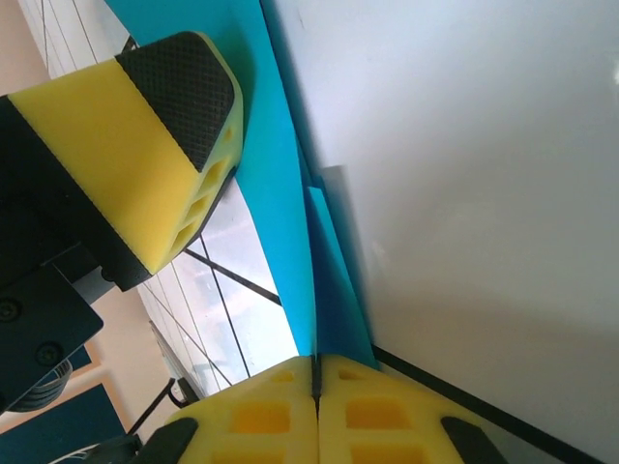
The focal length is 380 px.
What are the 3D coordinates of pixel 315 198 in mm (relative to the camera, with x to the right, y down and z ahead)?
(1, -8, 80)

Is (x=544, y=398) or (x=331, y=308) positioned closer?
(x=544, y=398)

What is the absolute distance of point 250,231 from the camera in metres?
0.13

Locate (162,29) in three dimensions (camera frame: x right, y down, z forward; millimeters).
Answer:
(-41, -58, 106)

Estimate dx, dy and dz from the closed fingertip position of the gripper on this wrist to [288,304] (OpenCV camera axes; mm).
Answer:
(-8, -15, 17)

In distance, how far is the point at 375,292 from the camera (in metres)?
0.08

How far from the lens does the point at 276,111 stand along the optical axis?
81 mm

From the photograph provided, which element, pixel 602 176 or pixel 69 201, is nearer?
pixel 602 176

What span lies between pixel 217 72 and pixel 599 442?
0.09m

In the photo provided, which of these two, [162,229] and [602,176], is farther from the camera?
[162,229]

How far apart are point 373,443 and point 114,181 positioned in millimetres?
80

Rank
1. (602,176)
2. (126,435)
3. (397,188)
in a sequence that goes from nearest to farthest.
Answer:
(602,176) → (397,188) → (126,435)

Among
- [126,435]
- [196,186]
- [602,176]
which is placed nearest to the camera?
[602,176]

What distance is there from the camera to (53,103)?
0.277ft

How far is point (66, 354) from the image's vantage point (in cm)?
9.9

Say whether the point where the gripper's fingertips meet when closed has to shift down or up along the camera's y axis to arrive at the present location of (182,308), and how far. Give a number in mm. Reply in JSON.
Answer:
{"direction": "down", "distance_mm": 25}

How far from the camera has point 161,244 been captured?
0.10 m

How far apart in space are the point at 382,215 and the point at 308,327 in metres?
0.04

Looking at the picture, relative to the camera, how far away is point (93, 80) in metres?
0.08

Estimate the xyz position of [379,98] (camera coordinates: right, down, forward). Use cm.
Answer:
(1.1, -2.2, 6.0)

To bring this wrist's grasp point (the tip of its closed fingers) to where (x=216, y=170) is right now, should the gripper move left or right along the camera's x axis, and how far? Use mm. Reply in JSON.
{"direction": "left", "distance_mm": 25}

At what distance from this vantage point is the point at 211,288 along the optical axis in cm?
19.9

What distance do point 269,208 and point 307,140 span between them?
2.5cm

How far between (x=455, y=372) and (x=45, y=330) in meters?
0.10

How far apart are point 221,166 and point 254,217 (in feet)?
0.06

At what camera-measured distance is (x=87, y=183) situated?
9.2 cm

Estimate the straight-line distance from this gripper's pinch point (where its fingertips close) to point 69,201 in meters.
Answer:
0.08
